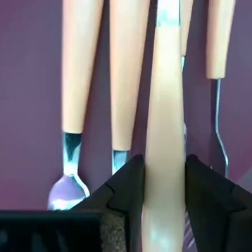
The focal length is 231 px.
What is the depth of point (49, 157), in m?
0.14
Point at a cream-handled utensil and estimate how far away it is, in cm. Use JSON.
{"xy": [165, 125], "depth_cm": 9.3}
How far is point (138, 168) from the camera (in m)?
0.09
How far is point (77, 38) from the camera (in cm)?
10.6
